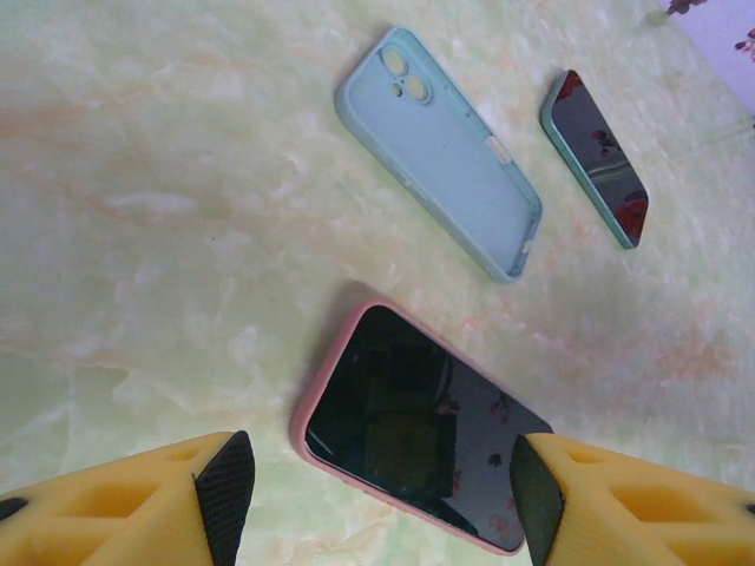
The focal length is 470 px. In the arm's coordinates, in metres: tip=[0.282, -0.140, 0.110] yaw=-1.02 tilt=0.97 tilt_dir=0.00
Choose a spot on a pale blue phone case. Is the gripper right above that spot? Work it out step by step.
Pale blue phone case: at (439, 155)
Spot straight below the gripper: (221, 416)
Error right in the image ≈ 0.107 m
Error up in the image ≈ 0.143 m
Image right, in the arm's axes = (cos(yaw), sin(yaw)) = (cos(-1.02), sin(-1.02)) = (0.523, -0.852)
Image up, in the arm's axes = (-sin(yaw), cos(yaw)) = (0.852, 0.523)
Move = error right * image right + error up * image up = 0.107 * (0.523, -0.852) + 0.143 * (0.852, 0.523) = (0.178, -0.016) m
Goal = tip + move = (0.282, -0.140) + (0.178, -0.016) = (0.460, -0.156) m
Distance to move = sqrt(0.178^2 + (-0.016)^2) = 0.179 m
Lined up (within 0.02 m)? 0.179 >= 0.02, so no
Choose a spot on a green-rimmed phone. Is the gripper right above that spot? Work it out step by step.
Green-rimmed phone: at (596, 157)
Spot straight below the gripper: (221, 416)
Error right in the image ≈ 0.271 m
Error up in the image ≈ 0.199 m
Image right, in the arm's axes = (cos(yaw), sin(yaw)) = (cos(-1.02), sin(-1.02)) = (0.523, -0.852)
Image up, in the arm's axes = (-sin(yaw), cos(yaw)) = (0.852, 0.523)
Move = error right * image right + error up * image up = 0.271 * (0.523, -0.852) + 0.199 * (0.852, 0.523) = (0.311, -0.127) m
Goal = tip + move = (0.282, -0.140) + (0.311, -0.127) = (0.593, -0.267) m
Distance to move = sqrt(0.311^2 + (-0.127)^2) = 0.336 m
Lined up (within 0.02 m)? 0.336 >= 0.02, so no
